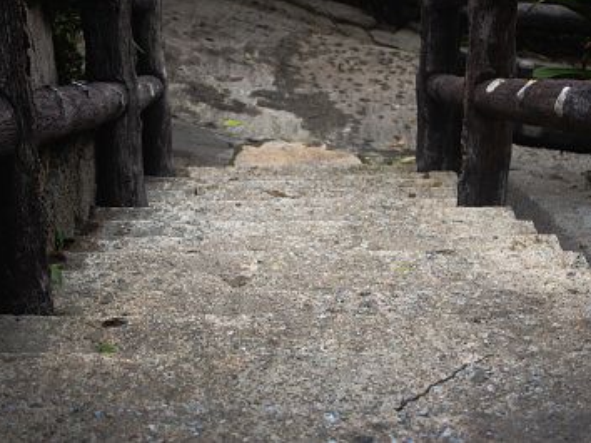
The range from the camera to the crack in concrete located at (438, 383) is 2.24 m.
